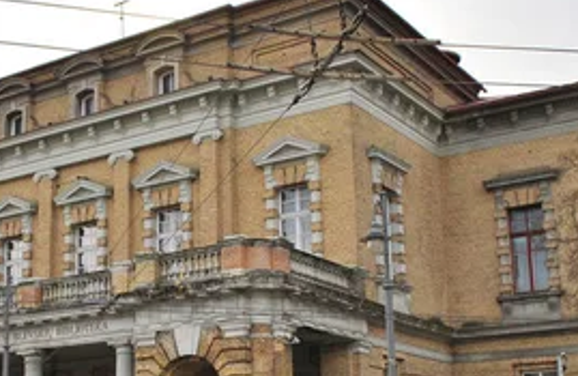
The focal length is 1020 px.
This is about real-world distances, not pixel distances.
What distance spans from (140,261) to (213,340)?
10.3 feet

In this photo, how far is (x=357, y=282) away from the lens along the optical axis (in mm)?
28044

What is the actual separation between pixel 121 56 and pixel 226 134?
219 inches

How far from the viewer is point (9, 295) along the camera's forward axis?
2815 cm

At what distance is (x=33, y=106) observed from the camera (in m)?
36.3

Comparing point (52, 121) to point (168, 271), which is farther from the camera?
point (52, 121)

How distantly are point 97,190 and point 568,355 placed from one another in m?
15.3

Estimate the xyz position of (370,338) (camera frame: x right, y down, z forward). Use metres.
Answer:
(2.17, 4.03, 27.66)

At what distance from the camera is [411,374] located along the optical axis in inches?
1168

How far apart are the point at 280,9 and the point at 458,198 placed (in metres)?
8.36

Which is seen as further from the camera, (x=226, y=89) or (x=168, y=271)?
(x=226, y=89)

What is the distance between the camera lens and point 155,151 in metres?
32.3

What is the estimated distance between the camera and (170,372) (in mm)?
25502

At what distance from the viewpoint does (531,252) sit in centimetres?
3250

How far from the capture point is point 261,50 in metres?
31.3

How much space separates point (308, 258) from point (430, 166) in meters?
8.68

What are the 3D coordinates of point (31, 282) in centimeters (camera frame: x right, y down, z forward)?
(-757, 276, 2949)

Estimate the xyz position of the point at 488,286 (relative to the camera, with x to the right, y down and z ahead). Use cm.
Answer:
(613, 308, 3250)

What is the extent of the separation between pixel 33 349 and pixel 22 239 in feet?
23.4

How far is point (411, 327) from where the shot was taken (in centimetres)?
2969
